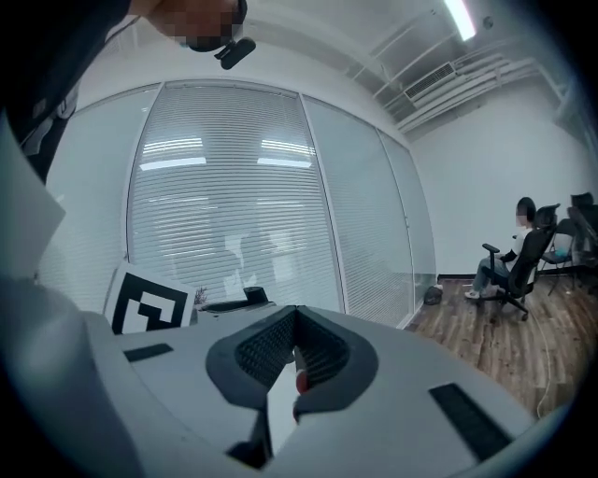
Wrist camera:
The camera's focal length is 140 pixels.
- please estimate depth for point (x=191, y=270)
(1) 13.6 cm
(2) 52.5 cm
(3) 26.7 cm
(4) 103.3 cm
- 2
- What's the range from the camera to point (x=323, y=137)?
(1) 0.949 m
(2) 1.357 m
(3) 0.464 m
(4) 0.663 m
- 1
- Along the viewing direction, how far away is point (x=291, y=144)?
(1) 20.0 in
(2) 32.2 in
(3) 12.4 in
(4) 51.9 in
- 2
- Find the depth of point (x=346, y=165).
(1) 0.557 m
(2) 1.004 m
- 2
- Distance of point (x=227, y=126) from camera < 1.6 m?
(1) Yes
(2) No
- 1
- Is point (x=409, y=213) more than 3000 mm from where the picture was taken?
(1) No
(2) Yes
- 1
